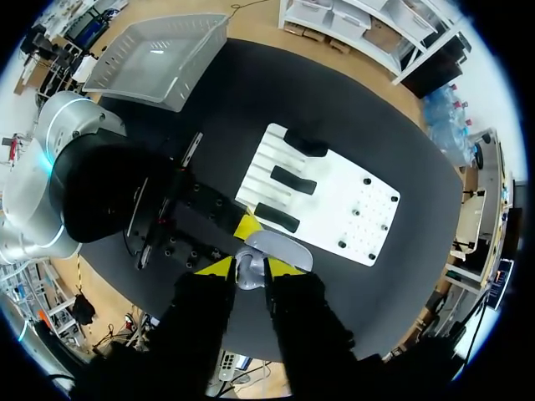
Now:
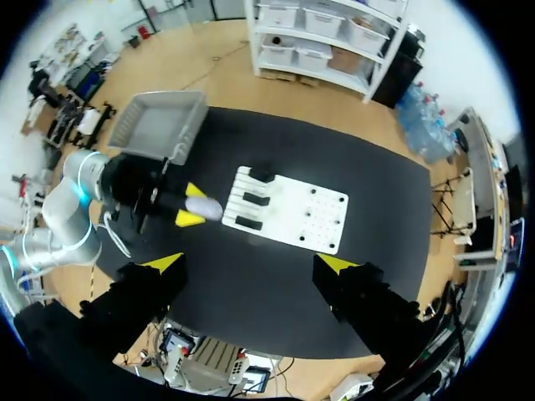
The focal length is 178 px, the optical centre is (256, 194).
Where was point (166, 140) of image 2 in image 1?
[162, 77]
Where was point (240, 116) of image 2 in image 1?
[274, 55]
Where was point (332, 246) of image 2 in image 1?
[371, 256]
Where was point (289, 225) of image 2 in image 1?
[330, 223]
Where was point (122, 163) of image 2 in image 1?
moved
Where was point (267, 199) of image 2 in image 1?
[313, 184]
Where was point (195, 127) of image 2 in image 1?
[206, 60]
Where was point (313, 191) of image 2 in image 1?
[367, 181]
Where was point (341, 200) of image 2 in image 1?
[393, 199]
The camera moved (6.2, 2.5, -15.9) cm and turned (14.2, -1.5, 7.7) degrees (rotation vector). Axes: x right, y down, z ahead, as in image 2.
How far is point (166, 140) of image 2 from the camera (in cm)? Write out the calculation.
Match in image 1: (162, 77)
Lens distortion: too large to triangulate
Estimated depth ≈ 51.0 cm
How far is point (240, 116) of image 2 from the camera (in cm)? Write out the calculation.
Match in image 1: (274, 55)
Lens distortion: too large to triangulate
Estimated depth ≈ 50.7 cm
